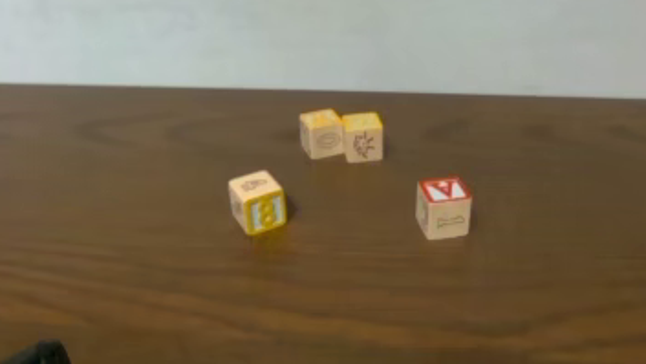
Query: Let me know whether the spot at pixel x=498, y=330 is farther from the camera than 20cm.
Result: Yes
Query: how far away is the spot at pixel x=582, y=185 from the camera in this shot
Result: 44.1cm
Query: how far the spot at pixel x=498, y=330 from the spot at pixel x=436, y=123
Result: 25.4cm
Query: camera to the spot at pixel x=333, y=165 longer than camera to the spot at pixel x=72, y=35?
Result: No
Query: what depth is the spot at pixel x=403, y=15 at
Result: 55.7cm
